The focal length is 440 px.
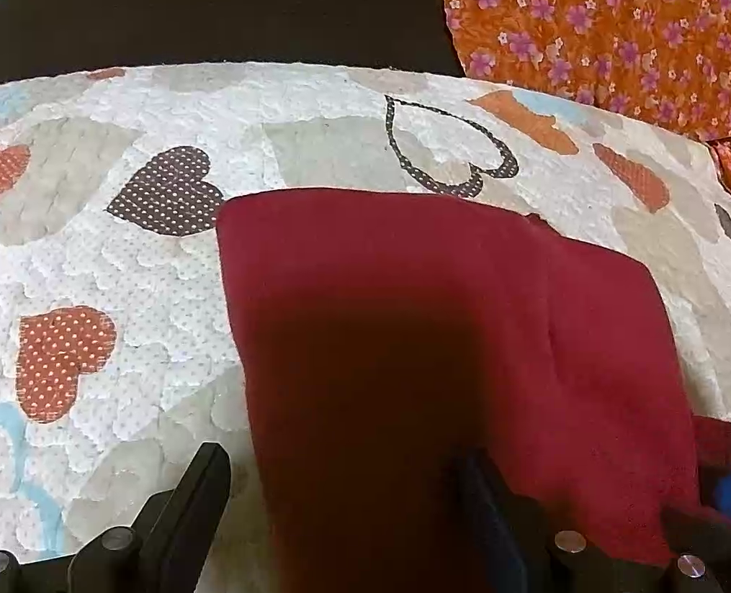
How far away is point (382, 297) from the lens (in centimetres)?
14.3

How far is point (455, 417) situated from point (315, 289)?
59 millimetres

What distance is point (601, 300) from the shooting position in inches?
6.46

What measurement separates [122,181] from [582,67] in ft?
1.62

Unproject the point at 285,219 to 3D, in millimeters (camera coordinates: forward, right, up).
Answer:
(159, -29, 29)

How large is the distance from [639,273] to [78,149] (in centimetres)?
34.9

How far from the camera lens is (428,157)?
30.5 cm

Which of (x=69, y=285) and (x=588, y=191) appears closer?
(x=69, y=285)

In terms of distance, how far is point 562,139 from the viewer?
37.8 cm

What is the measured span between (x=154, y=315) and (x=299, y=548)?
14.2 cm

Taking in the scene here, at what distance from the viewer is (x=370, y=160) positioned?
0.950 ft

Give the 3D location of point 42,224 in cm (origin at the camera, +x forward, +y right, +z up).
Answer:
(21.5, -19.3, 5.0)

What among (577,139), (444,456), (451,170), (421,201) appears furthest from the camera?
(577,139)

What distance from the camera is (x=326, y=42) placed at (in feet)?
1.29

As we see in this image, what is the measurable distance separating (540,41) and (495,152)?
0.21 meters

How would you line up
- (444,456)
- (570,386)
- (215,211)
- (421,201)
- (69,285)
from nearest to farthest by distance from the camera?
(444,456)
(570,386)
(421,201)
(69,285)
(215,211)

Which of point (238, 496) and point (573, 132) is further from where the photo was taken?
point (573, 132)

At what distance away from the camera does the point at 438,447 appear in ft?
0.40

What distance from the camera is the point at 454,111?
36.0cm

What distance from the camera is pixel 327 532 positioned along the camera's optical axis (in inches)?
4.04

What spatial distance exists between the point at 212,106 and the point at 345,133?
0.340 feet

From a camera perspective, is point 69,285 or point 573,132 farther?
point 573,132

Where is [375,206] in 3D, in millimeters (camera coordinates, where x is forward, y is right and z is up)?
(167, 4, 34)
